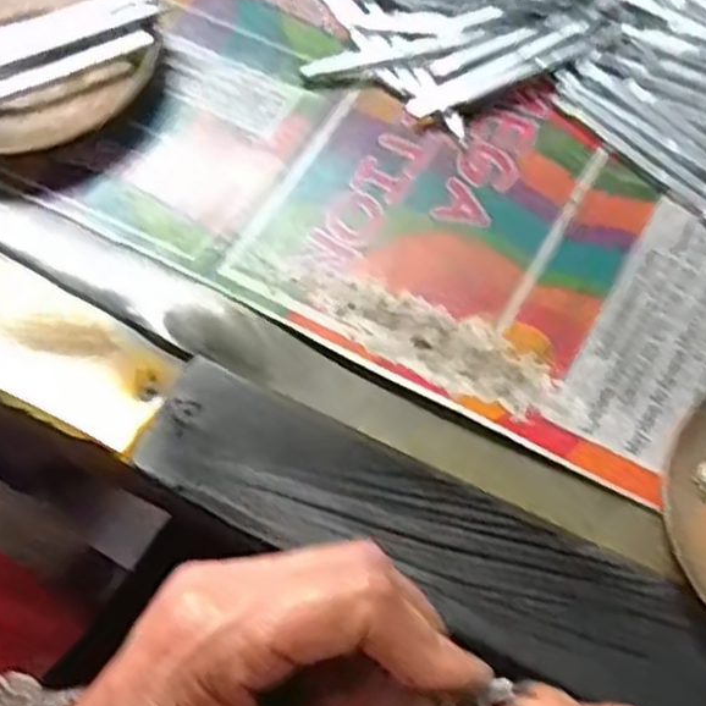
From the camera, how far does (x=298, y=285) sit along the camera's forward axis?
34.3 centimetres

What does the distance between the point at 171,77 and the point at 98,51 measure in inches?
1.23

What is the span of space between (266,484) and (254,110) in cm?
17.5

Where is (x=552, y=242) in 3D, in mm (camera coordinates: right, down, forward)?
(78, -40, 355)

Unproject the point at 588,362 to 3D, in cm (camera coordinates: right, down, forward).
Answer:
(8.7, 0.6, 32.9)

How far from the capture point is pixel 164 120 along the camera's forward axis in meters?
0.389

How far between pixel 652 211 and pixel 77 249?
0.228 metres

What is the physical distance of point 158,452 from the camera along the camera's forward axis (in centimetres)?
30.0

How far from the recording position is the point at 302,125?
1.263 ft

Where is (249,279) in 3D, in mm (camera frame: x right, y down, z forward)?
(-41, -26, 344)

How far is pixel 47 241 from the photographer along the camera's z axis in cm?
35.0

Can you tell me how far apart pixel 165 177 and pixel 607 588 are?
0.783 feet

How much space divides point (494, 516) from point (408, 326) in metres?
0.082

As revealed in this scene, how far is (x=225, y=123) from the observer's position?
0.388m

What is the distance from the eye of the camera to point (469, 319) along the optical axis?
0.336m

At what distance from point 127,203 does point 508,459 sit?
184 millimetres

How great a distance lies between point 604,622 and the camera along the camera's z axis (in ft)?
0.893

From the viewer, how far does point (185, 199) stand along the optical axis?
365 mm
